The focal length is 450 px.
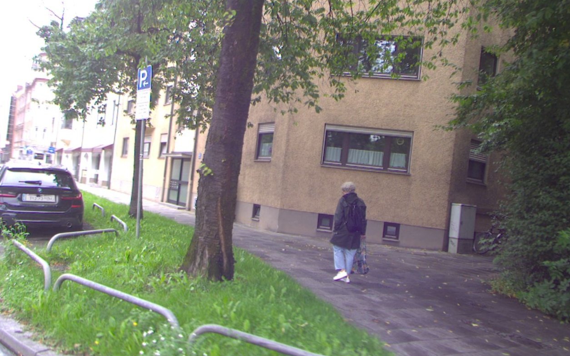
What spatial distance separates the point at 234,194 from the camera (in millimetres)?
5436

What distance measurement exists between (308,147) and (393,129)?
8.70 ft

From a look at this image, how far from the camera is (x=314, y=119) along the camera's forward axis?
14151mm

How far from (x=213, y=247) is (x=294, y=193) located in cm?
893

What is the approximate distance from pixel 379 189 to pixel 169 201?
12.2 m

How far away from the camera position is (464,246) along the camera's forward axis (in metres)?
13.2

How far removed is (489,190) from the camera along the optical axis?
570 inches

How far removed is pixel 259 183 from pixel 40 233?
7.56m

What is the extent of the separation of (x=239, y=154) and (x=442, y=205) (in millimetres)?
9552

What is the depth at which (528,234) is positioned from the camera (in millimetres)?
7896

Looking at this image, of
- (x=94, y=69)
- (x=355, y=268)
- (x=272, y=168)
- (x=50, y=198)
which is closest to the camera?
(x=355, y=268)

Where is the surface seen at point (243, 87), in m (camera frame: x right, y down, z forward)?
(-0.50, -1.04, 5.34)

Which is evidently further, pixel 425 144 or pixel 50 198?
pixel 425 144

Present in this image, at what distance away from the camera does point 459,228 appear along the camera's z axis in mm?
13113

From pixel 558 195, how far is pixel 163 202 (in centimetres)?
1873

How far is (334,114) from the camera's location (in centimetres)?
1404

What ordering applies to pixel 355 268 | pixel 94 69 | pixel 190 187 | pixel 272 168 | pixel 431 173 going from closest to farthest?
pixel 355 268 < pixel 94 69 < pixel 431 173 < pixel 272 168 < pixel 190 187

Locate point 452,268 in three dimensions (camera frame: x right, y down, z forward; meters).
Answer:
(3.79, 1.98, 10.24)

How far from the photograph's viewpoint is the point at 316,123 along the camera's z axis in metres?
14.1

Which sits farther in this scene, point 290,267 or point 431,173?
point 431,173

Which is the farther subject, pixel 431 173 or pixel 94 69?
pixel 431 173

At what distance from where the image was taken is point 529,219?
799 cm

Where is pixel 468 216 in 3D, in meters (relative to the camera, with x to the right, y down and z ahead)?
(5.37, 1.10, 13.30)
